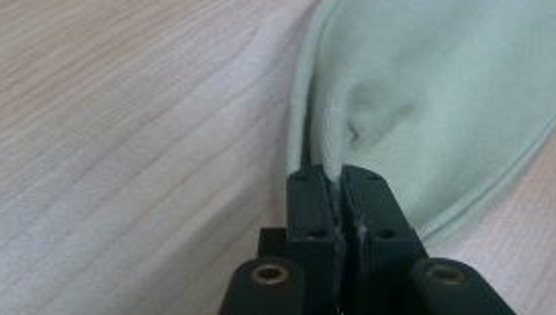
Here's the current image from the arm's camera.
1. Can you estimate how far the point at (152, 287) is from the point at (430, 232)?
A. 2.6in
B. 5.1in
A
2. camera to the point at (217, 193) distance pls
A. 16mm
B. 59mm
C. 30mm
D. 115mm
D
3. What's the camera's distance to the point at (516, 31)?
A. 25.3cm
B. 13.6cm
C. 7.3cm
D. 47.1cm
B
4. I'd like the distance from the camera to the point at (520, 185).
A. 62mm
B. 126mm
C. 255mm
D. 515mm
B
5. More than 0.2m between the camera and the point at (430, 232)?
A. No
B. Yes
A
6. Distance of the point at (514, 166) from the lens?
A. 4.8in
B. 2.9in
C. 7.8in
A
